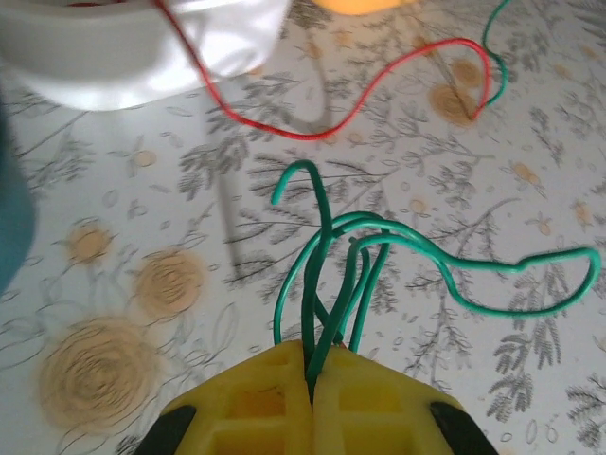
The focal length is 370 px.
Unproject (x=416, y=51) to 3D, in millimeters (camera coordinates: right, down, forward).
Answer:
(82, -131, 272)

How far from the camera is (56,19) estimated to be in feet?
0.40

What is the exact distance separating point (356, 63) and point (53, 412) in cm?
24.8

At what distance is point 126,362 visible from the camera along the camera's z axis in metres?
0.14

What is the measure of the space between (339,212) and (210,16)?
10.8 centimetres

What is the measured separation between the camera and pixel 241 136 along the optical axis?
201 millimetres

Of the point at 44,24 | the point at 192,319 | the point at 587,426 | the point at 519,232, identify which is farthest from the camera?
the point at 519,232

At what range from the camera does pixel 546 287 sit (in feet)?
0.69

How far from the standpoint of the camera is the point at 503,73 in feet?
0.95

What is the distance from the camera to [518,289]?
20.6cm

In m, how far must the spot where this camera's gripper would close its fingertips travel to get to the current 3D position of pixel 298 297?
0.08

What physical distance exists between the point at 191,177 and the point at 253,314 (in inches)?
2.90

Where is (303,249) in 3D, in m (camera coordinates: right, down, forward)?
(-0.001, 0.010, 0.172)

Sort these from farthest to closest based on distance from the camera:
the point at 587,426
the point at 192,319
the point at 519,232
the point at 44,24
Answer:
the point at 519,232
the point at 587,426
the point at 192,319
the point at 44,24

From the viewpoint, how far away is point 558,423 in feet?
0.58

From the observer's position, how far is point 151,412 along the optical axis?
138 mm

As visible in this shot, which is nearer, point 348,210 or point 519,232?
point 348,210

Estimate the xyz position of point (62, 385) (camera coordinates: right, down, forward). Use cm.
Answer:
(-9.0, 5.8, 13.4)

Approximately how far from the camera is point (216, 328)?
0.16 metres

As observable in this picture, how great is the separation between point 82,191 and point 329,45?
0.18 meters

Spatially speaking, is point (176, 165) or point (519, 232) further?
point (519, 232)

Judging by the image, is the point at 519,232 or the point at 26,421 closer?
the point at 26,421

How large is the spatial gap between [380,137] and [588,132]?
0.617 feet

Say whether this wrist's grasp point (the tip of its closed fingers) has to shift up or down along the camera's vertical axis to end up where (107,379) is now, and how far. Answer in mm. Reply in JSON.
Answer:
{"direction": "down", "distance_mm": 23}

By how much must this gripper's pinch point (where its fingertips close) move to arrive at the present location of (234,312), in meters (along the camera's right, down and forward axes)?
(-0.033, 0.002, 0.067)

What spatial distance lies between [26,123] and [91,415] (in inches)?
5.29

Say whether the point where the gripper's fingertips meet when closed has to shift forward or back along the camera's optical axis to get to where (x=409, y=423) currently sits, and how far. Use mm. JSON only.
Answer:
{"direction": "back", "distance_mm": 36}
